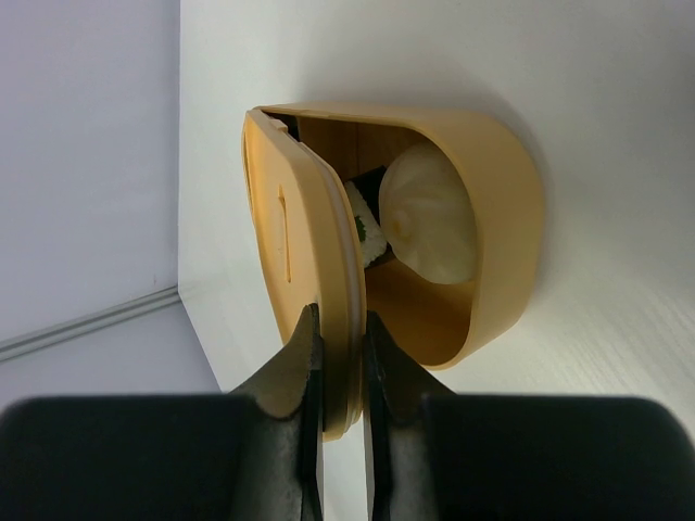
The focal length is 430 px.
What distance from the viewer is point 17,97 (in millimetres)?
412

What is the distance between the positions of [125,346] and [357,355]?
887mm

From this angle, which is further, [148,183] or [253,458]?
[148,183]

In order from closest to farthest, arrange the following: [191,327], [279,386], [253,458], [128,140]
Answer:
[253,458]
[279,386]
[128,140]
[191,327]

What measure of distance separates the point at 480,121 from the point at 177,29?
40.1 centimetres

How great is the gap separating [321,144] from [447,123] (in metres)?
0.099

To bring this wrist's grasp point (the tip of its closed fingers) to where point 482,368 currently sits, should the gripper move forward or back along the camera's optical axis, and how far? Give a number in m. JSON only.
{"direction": "forward", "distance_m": 0.061}

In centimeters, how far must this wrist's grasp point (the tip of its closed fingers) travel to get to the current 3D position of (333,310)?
3.5

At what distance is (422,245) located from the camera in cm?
16.3

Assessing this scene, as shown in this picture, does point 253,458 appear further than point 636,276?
No

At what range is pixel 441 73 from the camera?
0.178m

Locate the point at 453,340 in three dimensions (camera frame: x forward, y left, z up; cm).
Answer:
(18.8, -4.5, -3.3)

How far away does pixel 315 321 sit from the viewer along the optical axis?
129 millimetres

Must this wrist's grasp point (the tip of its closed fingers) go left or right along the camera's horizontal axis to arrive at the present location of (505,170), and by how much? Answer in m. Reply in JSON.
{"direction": "right", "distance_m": 0.053}

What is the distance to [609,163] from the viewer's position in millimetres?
135

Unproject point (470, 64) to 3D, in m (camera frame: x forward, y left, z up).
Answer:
(0.165, -0.047, 0.079)

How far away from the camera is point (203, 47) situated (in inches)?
15.22

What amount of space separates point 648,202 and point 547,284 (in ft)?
0.159

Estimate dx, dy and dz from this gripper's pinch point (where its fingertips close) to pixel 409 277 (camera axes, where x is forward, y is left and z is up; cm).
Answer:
(7.6, -3.2, 1.3)

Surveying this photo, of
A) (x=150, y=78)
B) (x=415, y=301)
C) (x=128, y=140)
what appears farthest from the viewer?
(x=128, y=140)

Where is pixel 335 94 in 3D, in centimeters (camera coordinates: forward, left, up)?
(24.4, 1.0, 9.8)

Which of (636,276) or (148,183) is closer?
(636,276)

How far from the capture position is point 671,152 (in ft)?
0.396

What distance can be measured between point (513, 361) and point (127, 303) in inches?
34.29

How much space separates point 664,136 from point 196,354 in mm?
916

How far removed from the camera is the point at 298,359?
0.099 metres

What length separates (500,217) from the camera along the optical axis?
13.7cm
